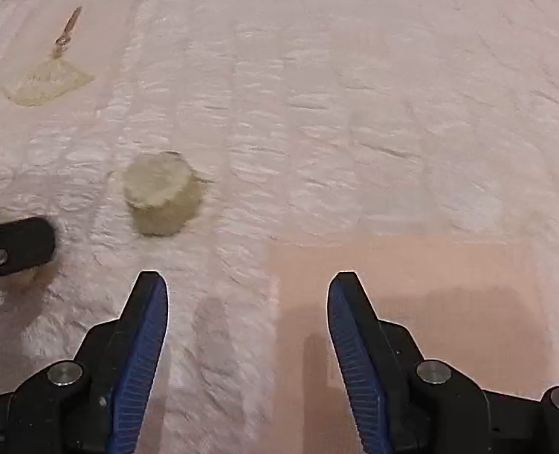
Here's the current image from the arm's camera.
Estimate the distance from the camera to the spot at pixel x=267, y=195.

7.3 in.

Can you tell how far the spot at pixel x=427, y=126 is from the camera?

About 7.5 in.

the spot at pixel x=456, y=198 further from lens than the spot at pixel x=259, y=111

no

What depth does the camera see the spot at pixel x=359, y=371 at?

Approximately 3.7 in.

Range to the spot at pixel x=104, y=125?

Roughly 8.6 in from the viewpoint.

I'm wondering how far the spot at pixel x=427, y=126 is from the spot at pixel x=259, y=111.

They're about 3.1 in apart.

